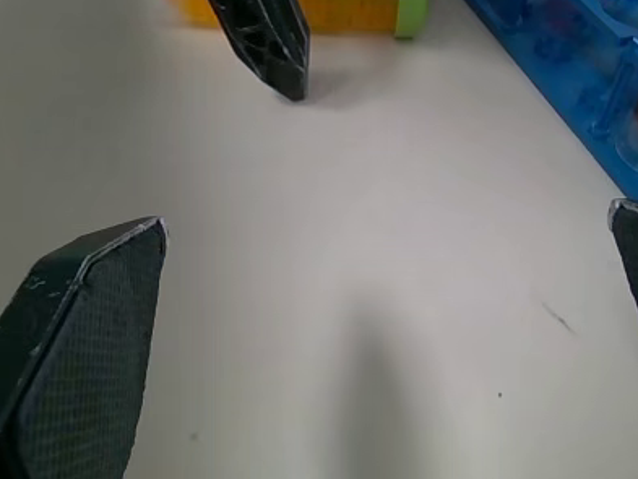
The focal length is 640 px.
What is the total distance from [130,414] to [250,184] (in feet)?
0.426

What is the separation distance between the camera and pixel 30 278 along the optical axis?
72 millimetres

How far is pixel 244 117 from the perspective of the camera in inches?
9.02

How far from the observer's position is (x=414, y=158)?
0.727 ft

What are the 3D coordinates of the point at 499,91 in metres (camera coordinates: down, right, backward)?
(-0.059, 0.072, -0.251)

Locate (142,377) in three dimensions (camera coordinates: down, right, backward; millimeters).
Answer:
(19, -24, -90)

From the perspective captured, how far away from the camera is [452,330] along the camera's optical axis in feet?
0.579

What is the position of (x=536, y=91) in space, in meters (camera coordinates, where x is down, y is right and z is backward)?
(-0.059, 0.087, -0.253)

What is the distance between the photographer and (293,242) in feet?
0.637

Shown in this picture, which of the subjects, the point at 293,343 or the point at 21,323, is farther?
the point at 293,343

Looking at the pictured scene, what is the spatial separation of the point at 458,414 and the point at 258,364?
0.051m

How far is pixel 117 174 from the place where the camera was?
208mm

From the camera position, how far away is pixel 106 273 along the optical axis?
3.02 inches

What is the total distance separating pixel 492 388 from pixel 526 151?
0.098m

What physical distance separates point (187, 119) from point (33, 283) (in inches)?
6.43

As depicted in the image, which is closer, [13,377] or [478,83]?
[13,377]

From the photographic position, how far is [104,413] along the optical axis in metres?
0.075

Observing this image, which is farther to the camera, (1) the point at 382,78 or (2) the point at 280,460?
(1) the point at 382,78

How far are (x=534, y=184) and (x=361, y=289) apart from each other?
0.253ft

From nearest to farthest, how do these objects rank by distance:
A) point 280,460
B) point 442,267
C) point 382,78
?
point 280,460, point 442,267, point 382,78

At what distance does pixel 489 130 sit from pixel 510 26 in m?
0.066

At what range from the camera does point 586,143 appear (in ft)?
0.758

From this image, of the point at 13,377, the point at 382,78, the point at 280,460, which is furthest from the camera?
the point at 382,78
